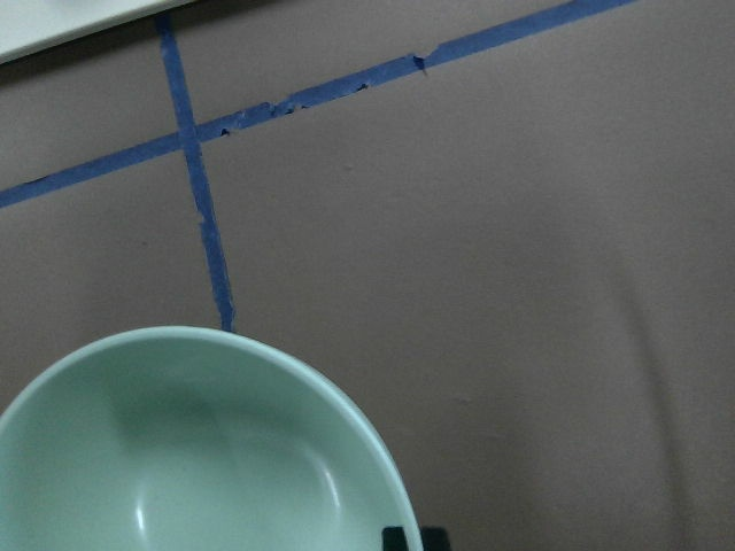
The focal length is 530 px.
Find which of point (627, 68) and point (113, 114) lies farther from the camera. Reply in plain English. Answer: It would be point (113, 114).
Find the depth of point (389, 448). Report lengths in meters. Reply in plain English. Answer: The camera is 0.256 metres from point (389, 448).
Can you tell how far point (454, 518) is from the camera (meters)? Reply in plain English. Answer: It's 0.248 metres away.
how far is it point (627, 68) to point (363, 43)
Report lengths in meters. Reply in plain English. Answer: approx 0.128 metres
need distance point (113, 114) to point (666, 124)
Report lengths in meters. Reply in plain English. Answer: I get 0.284 metres.
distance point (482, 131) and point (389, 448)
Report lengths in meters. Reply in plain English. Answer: My estimate is 0.160 metres.
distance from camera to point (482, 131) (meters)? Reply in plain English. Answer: About 0.257 metres from the camera.
